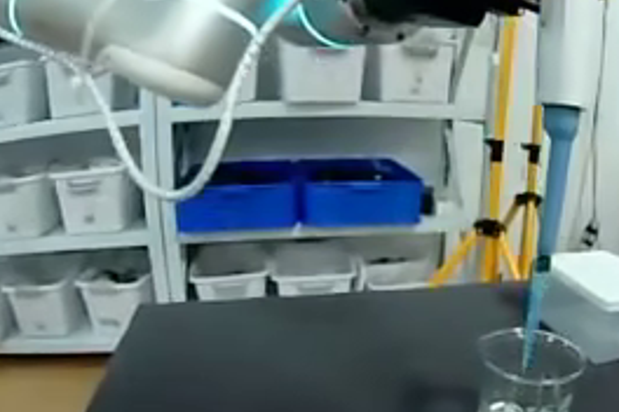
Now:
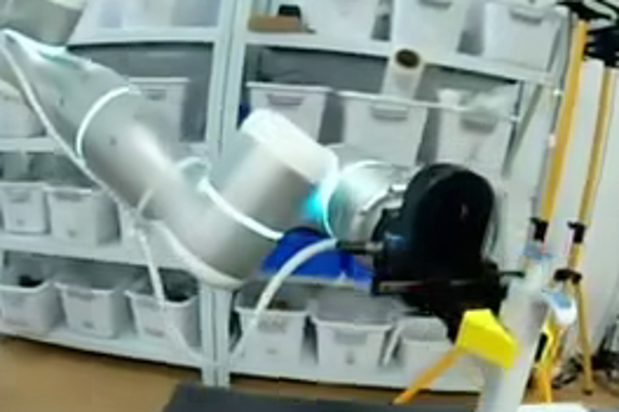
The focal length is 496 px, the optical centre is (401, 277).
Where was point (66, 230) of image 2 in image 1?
[6, 226]
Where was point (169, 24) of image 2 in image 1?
out of view
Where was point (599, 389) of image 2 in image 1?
hidden
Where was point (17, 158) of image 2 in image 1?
out of view
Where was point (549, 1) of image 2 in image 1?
out of view
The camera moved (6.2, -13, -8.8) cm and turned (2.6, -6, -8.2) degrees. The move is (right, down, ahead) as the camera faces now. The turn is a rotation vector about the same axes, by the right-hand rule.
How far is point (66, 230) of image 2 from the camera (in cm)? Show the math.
Same point in image 1: (6, 226)
Lens distortion: too large to triangulate
Depth ≈ 164.6 cm
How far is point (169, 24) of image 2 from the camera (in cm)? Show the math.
Same point in image 1: out of view, so can't triangulate
Depth ≈ 144.9 cm
